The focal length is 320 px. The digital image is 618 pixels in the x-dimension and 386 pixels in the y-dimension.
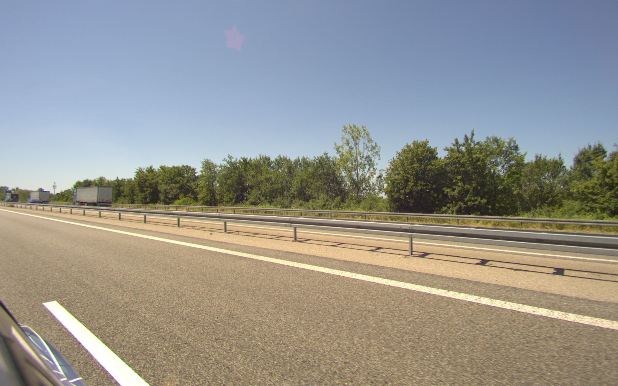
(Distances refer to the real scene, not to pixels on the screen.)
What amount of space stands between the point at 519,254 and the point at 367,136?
30.6 meters

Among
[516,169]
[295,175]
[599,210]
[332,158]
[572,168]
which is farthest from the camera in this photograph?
[295,175]

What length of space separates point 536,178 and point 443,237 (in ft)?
79.3

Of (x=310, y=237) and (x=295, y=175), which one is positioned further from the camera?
(x=295, y=175)

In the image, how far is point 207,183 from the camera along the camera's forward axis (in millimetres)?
55097

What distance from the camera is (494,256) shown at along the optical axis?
7907mm

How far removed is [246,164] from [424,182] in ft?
104

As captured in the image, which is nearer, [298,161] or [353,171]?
[353,171]

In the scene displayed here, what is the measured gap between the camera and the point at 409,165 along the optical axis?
2998 centimetres

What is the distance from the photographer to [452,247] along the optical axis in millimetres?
9592

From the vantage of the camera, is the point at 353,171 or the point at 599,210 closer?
the point at 599,210

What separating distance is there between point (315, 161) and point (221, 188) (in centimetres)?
1998

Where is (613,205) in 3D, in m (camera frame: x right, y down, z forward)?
(20.68, 0.87, 21.48)

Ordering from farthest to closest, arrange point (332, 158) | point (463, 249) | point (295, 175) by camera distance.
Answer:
point (295, 175), point (332, 158), point (463, 249)

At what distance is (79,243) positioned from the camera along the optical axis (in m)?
10.7

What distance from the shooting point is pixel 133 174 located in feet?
227

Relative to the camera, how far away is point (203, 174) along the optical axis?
188 feet

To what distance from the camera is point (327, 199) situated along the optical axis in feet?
121

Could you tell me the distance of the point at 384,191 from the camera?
37.6 m

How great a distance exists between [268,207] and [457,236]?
36.4 metres

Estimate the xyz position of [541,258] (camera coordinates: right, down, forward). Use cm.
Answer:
(561, 153, 760)

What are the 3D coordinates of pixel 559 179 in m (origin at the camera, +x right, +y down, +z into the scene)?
(21.43, -0.96, 26.96)

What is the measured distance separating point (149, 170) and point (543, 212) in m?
69.4
